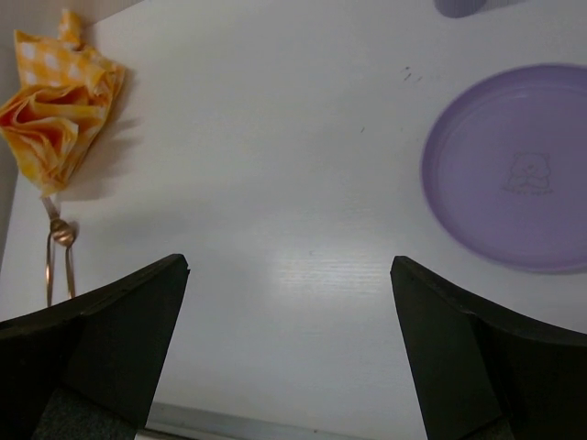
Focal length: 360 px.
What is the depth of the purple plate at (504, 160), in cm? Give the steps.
Physical size ≈ 19.4 cm
Opposite edges: (504, 72), (504, 263)
Size in the image = 263 - 72 = 191 px
Distance = focal length × physical size / size in the image = 360 × 19.4 / 191 = 36.6 cm
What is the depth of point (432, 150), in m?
0.378
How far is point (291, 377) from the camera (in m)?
0.413
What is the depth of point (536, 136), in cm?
35.0
